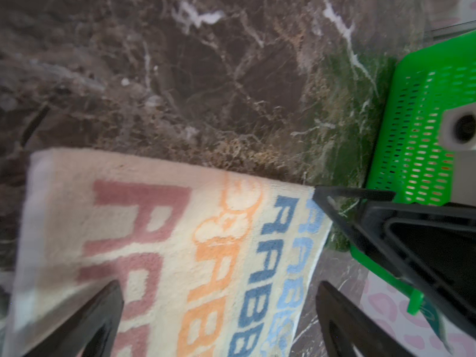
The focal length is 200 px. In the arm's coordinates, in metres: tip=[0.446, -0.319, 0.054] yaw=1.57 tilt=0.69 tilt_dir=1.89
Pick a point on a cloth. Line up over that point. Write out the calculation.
Cloth: at (209, 241)
Going straight down, the gripper lands at: (179, 256)
Offset right in the picture ≈ 0.022 m
Offset up in the picture ≈ 0.002 m
Picture right, in the arm's axes = (cos(yaw), sin(yaw)) = (cos(1.57), sin(1.57)) = (0.001, 1.000)
Picture up, in the arm's axes = (-sin(yaw), cos(yaw)) = (-1.000, 0.001)
Move = offset right × picture right + offset up × picture up = 0.022 × (0.001, 1.000) + 0.002 × (-1.000, 0.001) = (-0.002, 0.022) m
Goal = tip + move = (0.446, -0.319) + (-0.002, 0.022) = (0.444, -0.297) m
Distance to move = √((-0.002)² + 0.022²) = 0.022 m
Lined up before the move (within 0.02 m)? 0.022 ≥ 0.02, so no
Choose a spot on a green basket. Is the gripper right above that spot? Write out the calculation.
Green basket: at (451, 75)
Going straight down, the gripper lands at: (179, 256)
Offset right in the picture ≈ 0.328 m
Offset up in the picture ≈ 0.122 m
Picture right, in the arm's axes = (cos(yaw), sin(yaw)) = (cos(1.57), sin(1.57)) = (0.001, 1.000)
Picture up, in the arm's axes = (-sin(yaw), cos(yaw)) = (-1.000, 0.001)
Move = offset right × picture right + offset up × picture up = 0.328 × (0.001, 1.000) + 0.122 × (-1.000, 0.001) = (-0.122, 0.328) m
Goal = tip + move = (0.446, -0.319) + (-0.122, 0.328) = (0.324, 0.009) m
Distance to move = √((-0.122)² + 0.328²) = 0.350 m
Lined up (within 0.02 m)? 0.350 ≥ 0.02, so no
